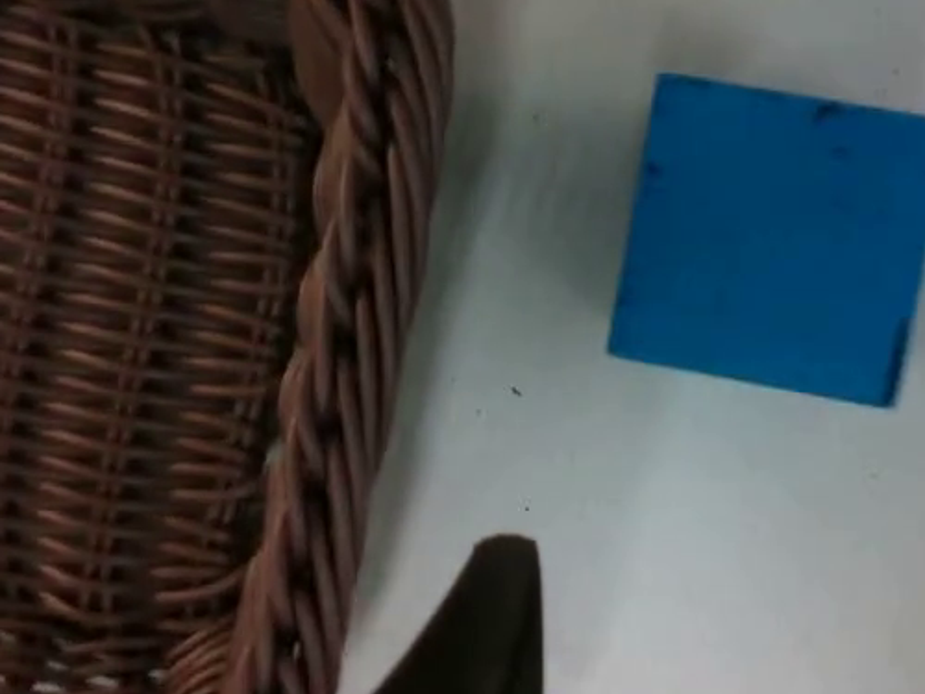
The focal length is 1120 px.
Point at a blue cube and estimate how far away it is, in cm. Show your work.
Position in the image: (779, 237)
Opposite edges: (634, 210), (923, 265)
Span in the image = sqrt((923 - 634)^2 + (265 - 210)^2) = 294 px
Actual span ≈ 4.9 cm
Distance from the camera = focal length * actual span / span in the image = 1120 * 4.9 / 294 = 18.7 cm
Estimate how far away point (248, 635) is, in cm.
18.5
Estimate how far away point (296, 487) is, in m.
0.181
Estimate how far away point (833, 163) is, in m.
0.187
